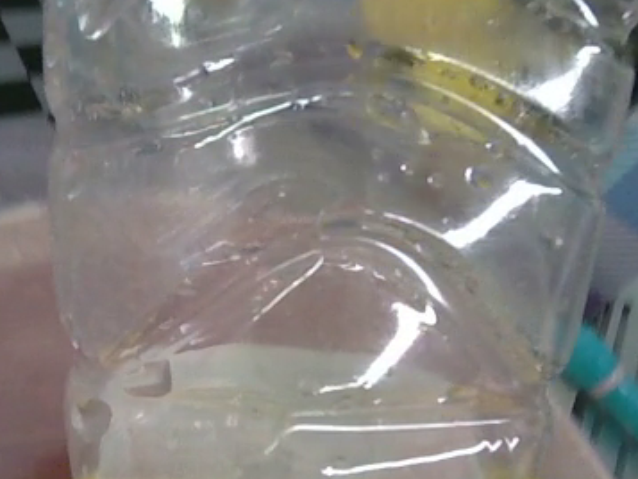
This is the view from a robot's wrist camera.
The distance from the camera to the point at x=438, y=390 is 70 mm.
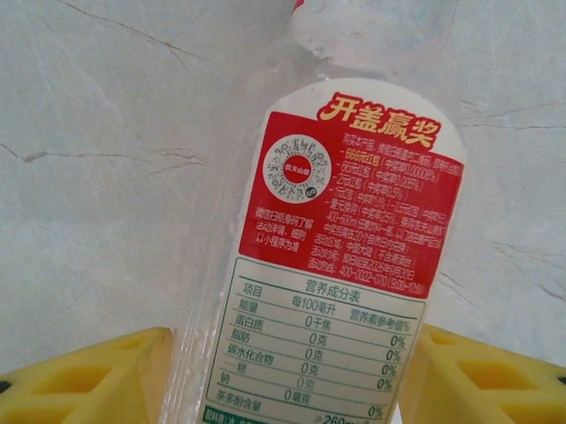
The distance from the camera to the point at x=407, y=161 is 65 mm.
